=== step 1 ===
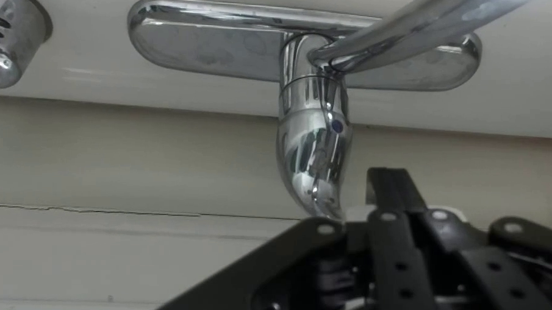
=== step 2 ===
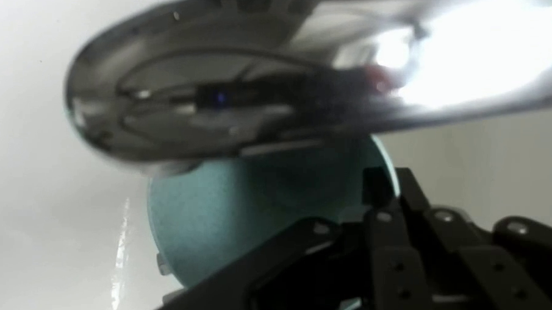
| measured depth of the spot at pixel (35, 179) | 0.414 m. |
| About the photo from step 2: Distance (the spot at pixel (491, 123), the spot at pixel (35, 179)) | 0.407 m. |
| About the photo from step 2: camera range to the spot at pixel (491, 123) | 0.384 m. |
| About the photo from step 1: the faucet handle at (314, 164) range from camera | 0.239 m. |
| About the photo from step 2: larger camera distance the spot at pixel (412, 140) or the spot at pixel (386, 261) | The spot at pixel (412, 140). |
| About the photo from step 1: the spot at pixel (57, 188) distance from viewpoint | 0.375 m. |
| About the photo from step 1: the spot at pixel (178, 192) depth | 0.378 m. |
